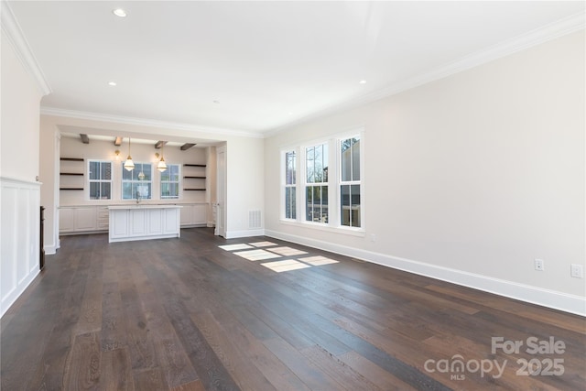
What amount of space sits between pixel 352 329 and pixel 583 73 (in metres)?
3.15

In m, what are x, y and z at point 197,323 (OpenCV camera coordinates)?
(-0.83, 1.12, 2.59)

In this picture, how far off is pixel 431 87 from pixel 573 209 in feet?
6.96

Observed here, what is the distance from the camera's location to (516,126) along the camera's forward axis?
318 centimetres

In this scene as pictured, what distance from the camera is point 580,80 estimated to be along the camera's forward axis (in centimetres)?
277

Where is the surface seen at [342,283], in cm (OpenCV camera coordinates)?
(63, 110, 373)

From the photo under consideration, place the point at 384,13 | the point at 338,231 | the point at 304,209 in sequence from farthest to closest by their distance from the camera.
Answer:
the point at 304,209, the point at 338,231, the point at 384,13

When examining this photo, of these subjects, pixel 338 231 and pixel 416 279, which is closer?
pixel 416 279

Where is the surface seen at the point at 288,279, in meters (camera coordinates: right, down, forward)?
(-0.05, 1.11, 3.90)

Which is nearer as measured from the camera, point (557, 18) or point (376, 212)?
point (557, 18)

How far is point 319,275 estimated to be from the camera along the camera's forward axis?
4125 mm

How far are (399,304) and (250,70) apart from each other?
3.30 m

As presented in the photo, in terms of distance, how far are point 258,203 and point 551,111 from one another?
6.25m

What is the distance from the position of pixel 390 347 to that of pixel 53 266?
511 centimetres

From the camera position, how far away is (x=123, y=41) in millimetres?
3131

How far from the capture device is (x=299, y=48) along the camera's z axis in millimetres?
3277

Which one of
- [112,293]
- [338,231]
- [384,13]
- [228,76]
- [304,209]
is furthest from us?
[304,209]

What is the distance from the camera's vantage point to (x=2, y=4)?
99.5 inches

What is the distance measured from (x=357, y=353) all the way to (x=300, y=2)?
280 cm

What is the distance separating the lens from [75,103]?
523cm

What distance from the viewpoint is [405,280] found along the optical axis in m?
3.83

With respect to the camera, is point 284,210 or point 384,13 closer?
point 384,13

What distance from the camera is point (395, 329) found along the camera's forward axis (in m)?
2.46
